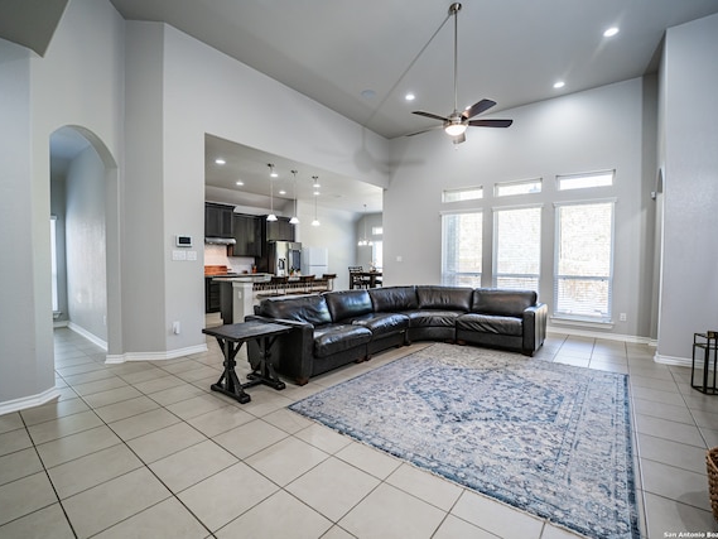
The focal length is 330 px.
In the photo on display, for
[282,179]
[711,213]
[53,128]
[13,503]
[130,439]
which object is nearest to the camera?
[13,503]

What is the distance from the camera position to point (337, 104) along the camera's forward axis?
6054 mm

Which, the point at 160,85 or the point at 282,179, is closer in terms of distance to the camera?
the point at 160,85

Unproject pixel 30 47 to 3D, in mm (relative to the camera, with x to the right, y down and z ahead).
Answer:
(-2694, -1829, 2824)

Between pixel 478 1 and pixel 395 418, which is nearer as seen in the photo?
pixel 395 418

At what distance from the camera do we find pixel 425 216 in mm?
7158

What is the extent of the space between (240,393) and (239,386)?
0.07 m

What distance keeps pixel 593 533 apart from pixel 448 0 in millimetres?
4559

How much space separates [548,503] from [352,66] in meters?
5.32

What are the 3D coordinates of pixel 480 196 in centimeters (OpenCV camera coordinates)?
(240, -144, 648)

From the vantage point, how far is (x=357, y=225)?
13202 mm

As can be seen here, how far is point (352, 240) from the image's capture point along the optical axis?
513 inches

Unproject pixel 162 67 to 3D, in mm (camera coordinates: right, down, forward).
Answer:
(-2330, -2399, 4029)

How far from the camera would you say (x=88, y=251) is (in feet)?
16.9

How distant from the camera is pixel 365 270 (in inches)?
497

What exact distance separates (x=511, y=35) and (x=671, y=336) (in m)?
4.19

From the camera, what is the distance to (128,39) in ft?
13.2

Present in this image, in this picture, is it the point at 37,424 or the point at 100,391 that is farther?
the point at 100,391

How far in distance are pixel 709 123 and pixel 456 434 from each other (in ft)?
15.1

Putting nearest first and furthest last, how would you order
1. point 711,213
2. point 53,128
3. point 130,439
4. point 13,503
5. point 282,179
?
point 13,503 → point 130,439 → point 53,128 → point 711,213 → point 282,179

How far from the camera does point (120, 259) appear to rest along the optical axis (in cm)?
403

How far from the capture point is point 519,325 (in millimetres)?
4381

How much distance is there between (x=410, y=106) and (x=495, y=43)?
6.54ft
